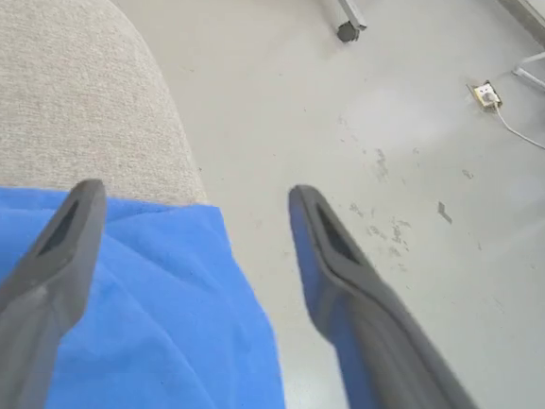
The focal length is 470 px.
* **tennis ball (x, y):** no tennis ball in this image
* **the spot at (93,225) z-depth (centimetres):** 9.7
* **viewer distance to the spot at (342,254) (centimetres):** 9.4
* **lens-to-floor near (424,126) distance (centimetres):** 141.9
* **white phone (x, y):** no white phone visible
